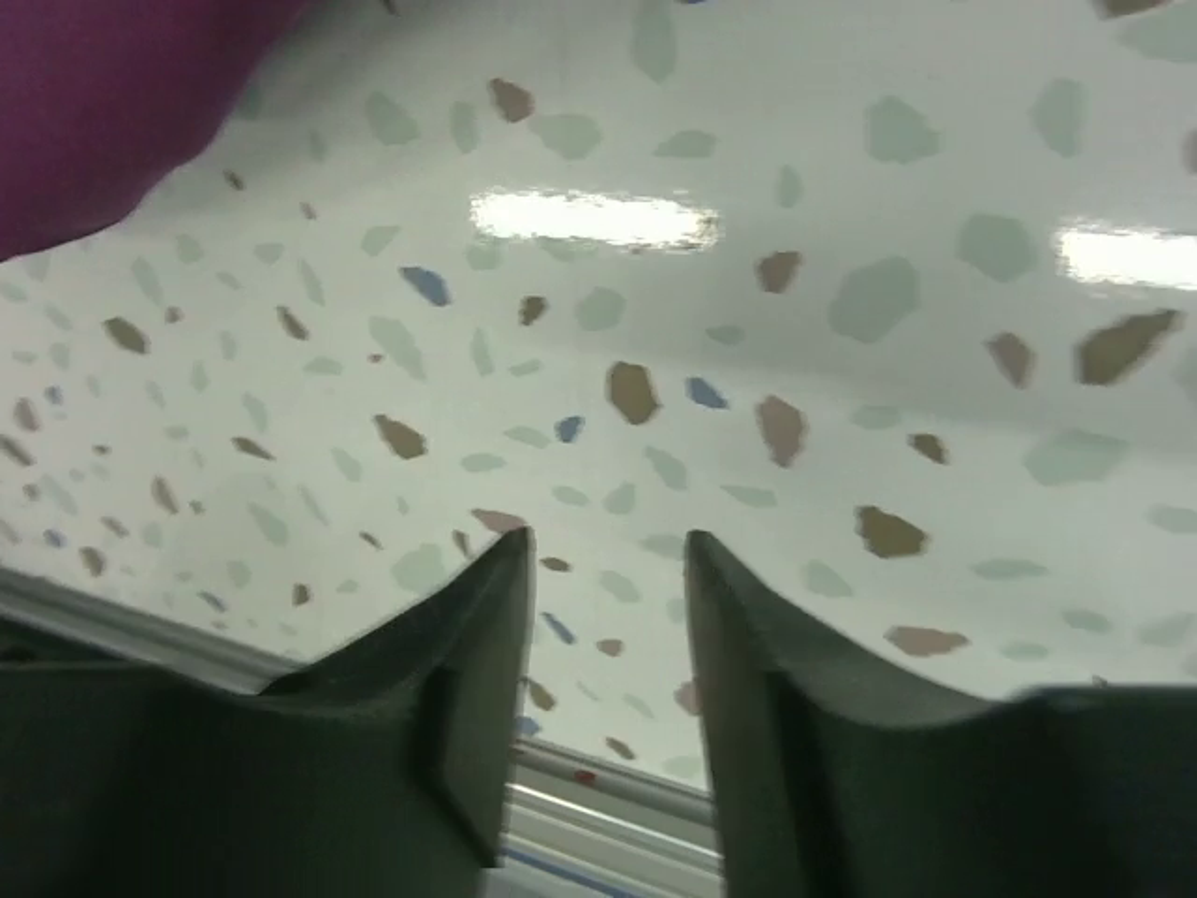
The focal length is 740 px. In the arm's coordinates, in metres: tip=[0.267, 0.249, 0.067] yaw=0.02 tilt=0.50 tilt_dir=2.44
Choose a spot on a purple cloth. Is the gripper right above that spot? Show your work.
Purple cloth: pixel (118, 88)
Going straight down, the gripper lands at: (692, 419)
Offset right in the picture ≈ -0.080 m
Offset up in the picture ≈ 0.083 m
Picture right, in the arm's axes = (cos(yaw), sin(yaw)) = (cos(0.02), sin(0.02)) = (1.000, 0.020)
Picture up, in the arm's axes = (-sin(yaw), cos(yaw)) = (-0.020, 1.000)
Move = offset right × picture right + offset up × picture up = -0.080 × (1.000, 0.020) + 0.083 × (-0.020, 1.000) = (-0.082, 0.081) m
New position = tip + move = (0.267, 0.249) + (-0.082, 0.081) = (0.185, 0.330) m
Length of the move = √((-0.082)² + 0.081²) = 0.115 m
Lined up (within 0.02 m)? 0.115 ≥ 0.02, so no
